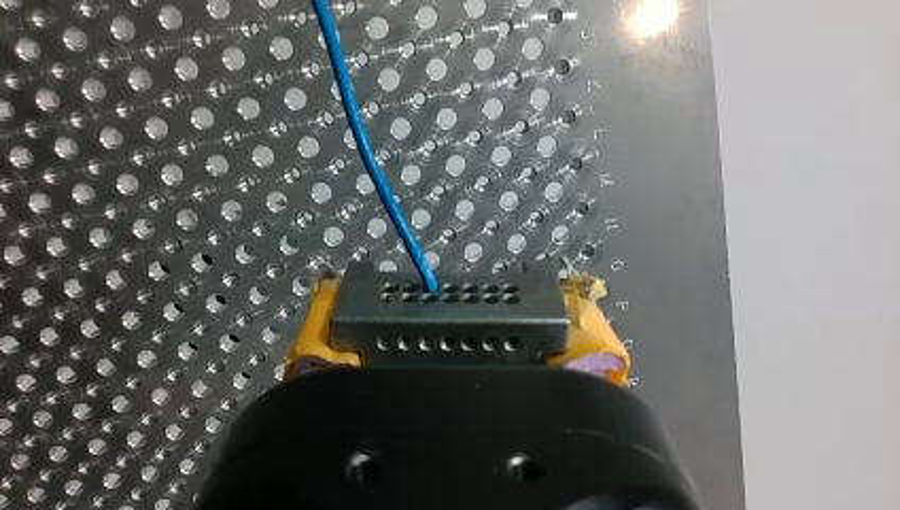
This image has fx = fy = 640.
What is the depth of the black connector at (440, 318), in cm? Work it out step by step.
Real size ≈ 4.1 cm
Endpoints: (332, 313), (570, 324)
Size in the image = √((570 - 332)² + (324 - 313)²) = 238 px
Distance from the camera = focal length × real size / size in the image = 640 × 4.1 / 238 = 11.0 cm
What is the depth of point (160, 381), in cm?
30.7
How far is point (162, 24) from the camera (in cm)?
26.3
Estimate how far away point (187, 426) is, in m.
0.313
